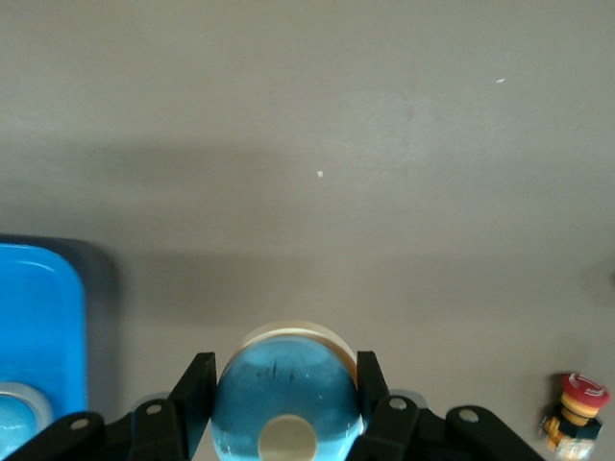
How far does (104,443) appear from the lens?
103 millimetres

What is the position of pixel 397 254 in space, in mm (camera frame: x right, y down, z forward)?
(77, 19, 328)

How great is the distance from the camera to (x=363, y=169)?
311 mm

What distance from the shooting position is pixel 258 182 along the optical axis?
305mm

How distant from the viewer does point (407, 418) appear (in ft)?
0.345

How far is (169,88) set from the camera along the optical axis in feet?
0.933

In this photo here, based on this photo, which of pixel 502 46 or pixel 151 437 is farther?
pixel 502 46

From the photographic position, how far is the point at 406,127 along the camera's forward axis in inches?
12.04

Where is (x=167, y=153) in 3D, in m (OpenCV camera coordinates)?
(-0.113, -0.063, 0.294)

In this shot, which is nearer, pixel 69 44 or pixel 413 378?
pixel 69 44

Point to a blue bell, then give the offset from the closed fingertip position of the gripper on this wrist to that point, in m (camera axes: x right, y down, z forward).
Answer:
(286,398), offset (0.003, -0.002, -0.034)

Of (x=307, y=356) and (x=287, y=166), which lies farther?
(x=287, y=166)

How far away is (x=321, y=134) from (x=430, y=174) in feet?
0.323

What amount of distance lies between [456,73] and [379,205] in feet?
0.404

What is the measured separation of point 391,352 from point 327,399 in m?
0.234

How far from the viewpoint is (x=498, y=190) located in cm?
32.3

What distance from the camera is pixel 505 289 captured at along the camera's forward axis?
0.344 metres

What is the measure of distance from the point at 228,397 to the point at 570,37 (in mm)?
366
